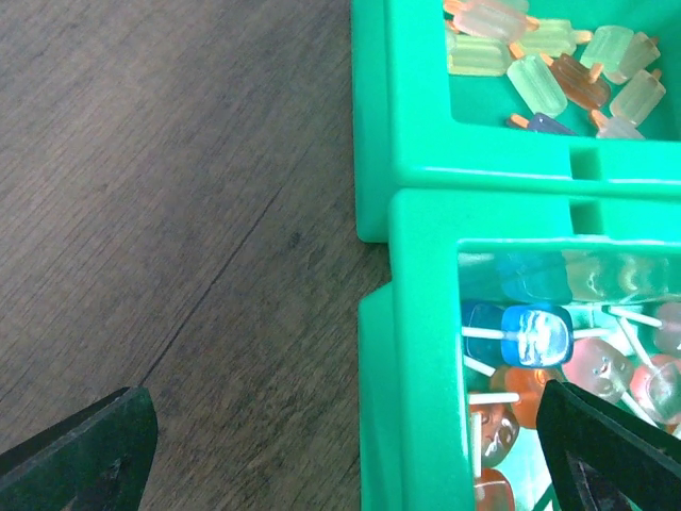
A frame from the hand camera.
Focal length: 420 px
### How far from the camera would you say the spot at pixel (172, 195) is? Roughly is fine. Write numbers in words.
five inches

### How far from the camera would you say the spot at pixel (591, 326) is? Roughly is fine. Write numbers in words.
six inches

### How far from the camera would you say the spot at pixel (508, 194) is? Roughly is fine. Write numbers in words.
three inches

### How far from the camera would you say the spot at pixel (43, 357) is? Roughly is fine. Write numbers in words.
five inches

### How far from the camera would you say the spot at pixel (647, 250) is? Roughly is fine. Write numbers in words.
three inches

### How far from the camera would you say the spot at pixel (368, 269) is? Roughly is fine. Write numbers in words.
six inches

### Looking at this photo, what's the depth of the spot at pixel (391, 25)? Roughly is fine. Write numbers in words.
three inches

